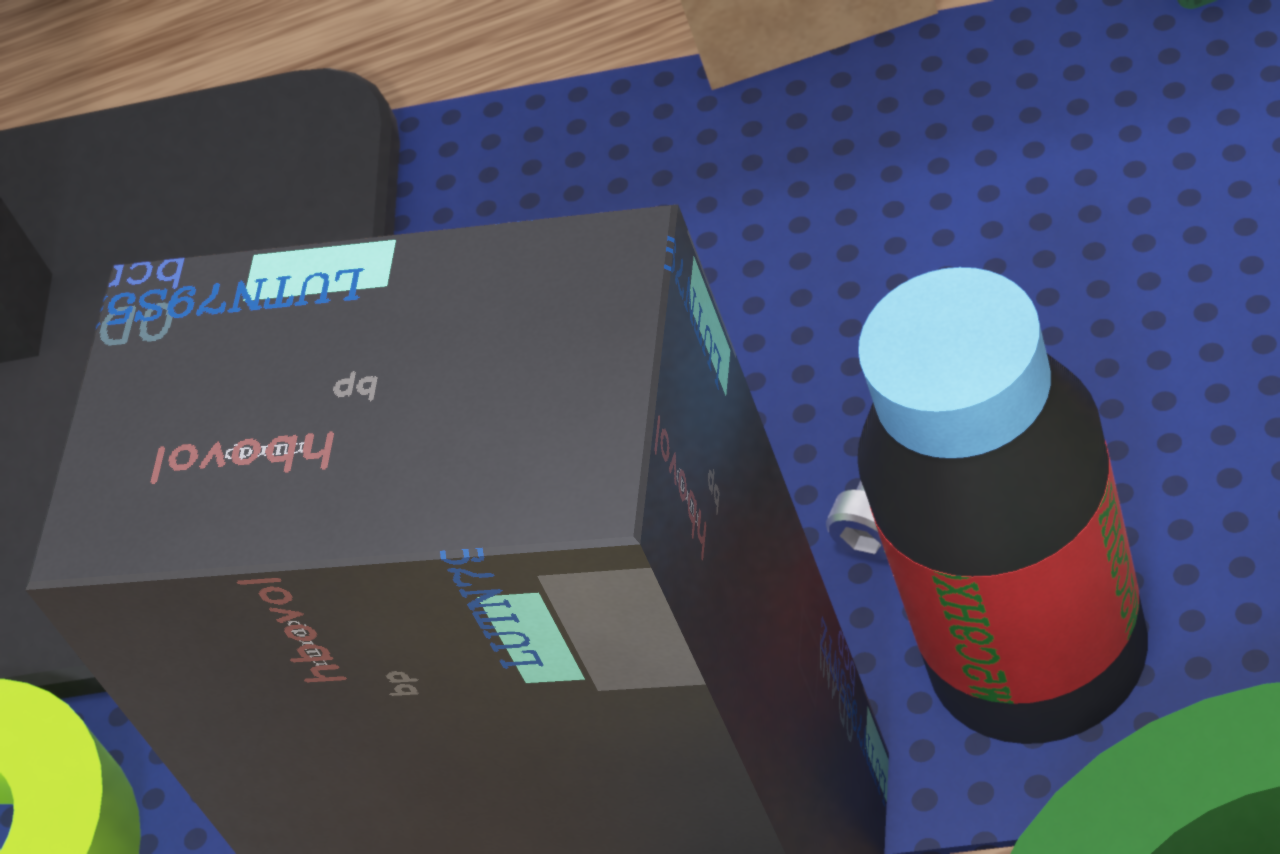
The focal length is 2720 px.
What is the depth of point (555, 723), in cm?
39.8
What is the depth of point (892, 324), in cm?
45.2
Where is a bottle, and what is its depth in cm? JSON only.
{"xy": [998, 510], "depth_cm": 45.4}
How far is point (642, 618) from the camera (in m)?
0.373
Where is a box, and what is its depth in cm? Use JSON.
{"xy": [456, 553], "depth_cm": 36.5}
